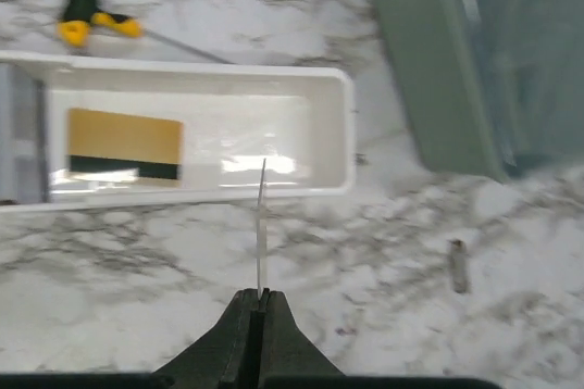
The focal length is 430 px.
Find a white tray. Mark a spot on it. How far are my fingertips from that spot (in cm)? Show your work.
Where the fingertips would meet: pixel (261, 300), depth ≈ 14.9 cm
White tray: pixel (290, 115), depth ≈ 37.9 cm
Forward = object depth − fingertip depth = 37.9 − 14.9 = 23.0 cm
Right of the fingertips ≈ 1.6 cm
Down from the fingertips ≈ -13.5 cm
Straight-line distance = √(forward² + right² + down²) = √(23.0² + 1.6² + (-13.5)²) = 26.7 cm
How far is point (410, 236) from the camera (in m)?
0.445
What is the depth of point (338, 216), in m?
0.414
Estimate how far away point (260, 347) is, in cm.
9.4
